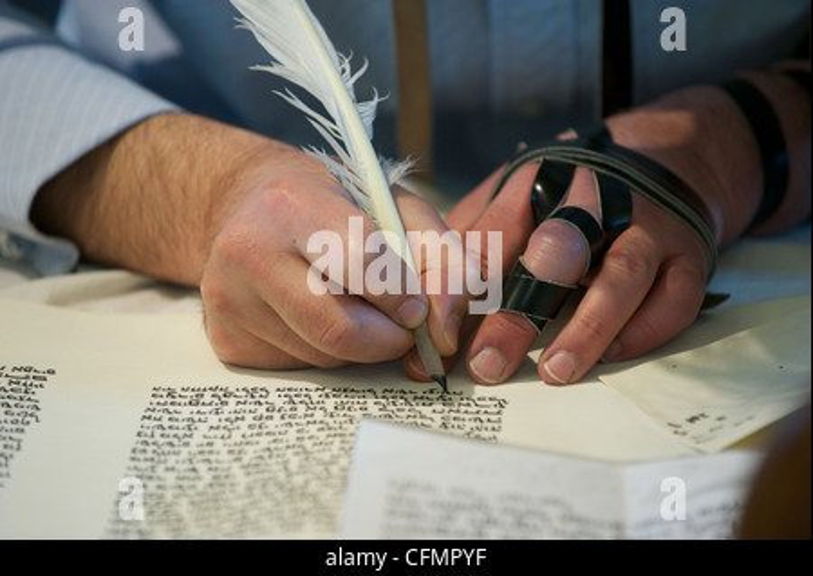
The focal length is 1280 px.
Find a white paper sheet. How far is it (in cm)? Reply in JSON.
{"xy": [533, 493], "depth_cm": 45.2}
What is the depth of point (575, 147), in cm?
59.6
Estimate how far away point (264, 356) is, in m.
0.552
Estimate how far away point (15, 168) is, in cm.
66.4
